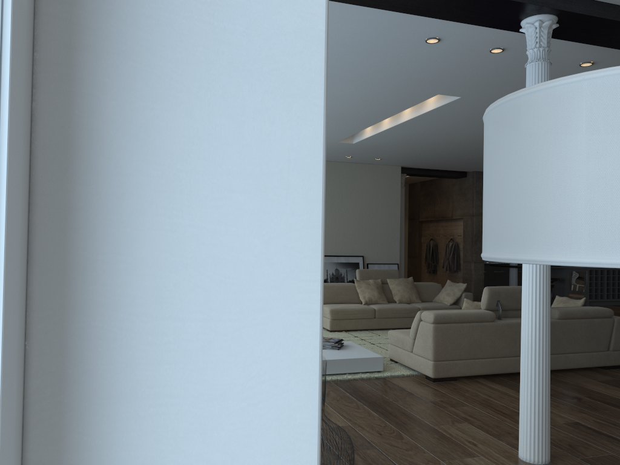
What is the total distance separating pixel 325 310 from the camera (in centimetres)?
837

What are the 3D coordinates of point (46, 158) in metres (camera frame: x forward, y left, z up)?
(0.56, 0.28, 0.08)

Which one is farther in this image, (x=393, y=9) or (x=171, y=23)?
(x=393, y=9)

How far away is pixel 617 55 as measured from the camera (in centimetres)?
447

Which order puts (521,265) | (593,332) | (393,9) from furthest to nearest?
(521,265)
(593,332)
(393,9)

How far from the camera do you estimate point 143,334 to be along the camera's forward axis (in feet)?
1.94

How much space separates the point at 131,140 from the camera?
1.93 ft

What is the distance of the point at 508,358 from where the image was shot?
568 centimetres

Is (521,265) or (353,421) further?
(521,265)

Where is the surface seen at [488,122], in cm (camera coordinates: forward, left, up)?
(128, -43, 26)

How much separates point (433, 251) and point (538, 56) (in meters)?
9.96

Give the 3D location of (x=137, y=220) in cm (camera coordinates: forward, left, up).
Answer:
(59, 19, 1)

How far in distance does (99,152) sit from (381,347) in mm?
6780

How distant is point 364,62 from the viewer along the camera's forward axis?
4767 millimetres

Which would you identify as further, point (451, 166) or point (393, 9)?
point (451, 166)

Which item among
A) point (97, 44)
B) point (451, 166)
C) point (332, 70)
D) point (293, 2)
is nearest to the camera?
point (97, 44)

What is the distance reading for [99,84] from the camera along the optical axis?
0.58 metres

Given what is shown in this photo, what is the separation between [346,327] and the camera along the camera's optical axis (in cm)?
827

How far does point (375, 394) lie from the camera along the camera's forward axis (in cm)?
495

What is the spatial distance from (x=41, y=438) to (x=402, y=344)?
18.6 ft

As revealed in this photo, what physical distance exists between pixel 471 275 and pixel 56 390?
38.5 ft

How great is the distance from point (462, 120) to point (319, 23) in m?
6.64

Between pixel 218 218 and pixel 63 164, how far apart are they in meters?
0.17
